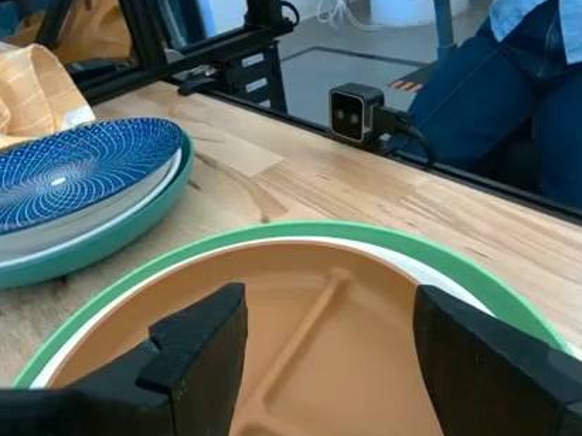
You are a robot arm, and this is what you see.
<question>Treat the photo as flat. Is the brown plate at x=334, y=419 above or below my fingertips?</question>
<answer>below</answer>
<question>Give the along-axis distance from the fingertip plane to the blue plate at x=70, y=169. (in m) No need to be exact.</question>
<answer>about 0.33 m</answer>
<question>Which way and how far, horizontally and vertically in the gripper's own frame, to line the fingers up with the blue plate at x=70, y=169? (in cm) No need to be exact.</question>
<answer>left 21 cm / down 4 cm</answer>
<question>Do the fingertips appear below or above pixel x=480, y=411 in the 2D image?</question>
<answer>above</answer>
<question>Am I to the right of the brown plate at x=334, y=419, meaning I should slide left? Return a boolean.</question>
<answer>false</answer>
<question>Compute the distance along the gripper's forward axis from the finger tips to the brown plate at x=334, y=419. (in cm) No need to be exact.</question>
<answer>about 6 cm</answer>
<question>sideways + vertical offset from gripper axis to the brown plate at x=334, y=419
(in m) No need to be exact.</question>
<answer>right 0.02 m / down 0.09 m</answer>
